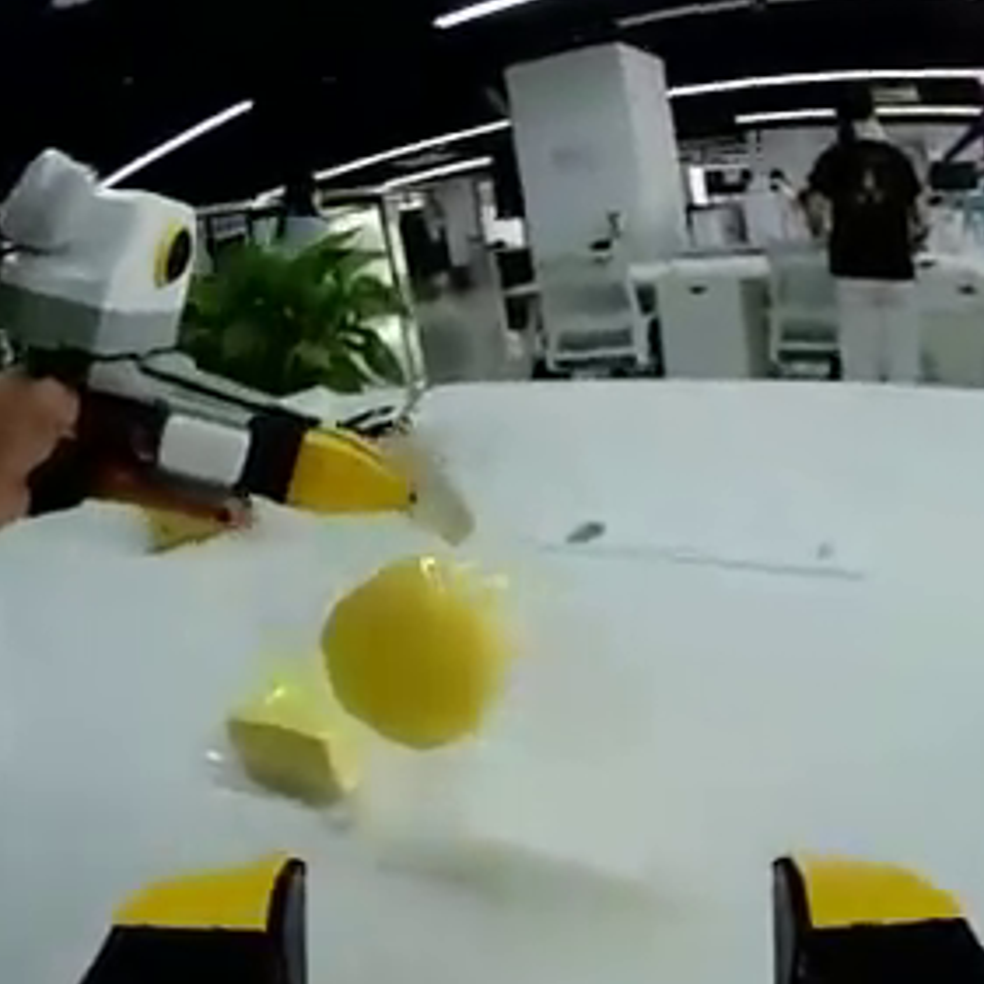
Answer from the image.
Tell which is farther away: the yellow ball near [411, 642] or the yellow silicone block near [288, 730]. the yellow silicone block
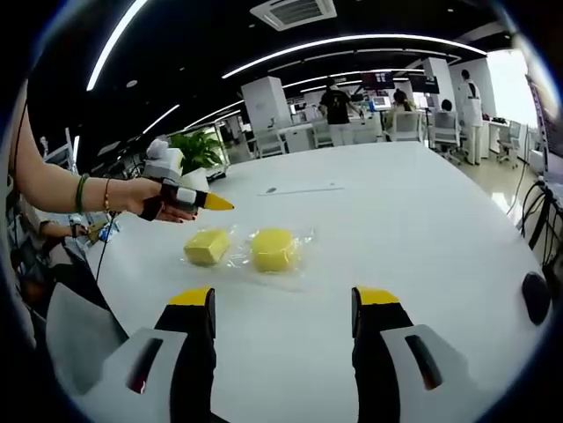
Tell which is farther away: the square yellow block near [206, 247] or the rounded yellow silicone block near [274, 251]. the square yellow block
